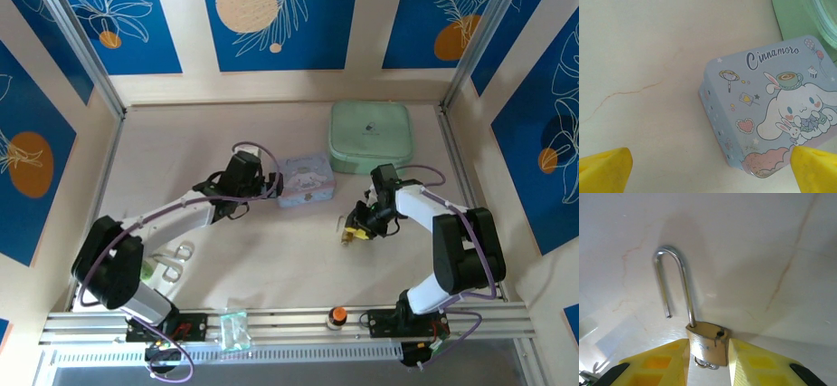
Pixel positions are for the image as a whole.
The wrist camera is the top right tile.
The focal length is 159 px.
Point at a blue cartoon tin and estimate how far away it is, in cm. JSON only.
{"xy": [768, 104], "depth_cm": 16.9}
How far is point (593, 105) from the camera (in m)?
0.204
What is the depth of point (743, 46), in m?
0.287
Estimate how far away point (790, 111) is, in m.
0.173
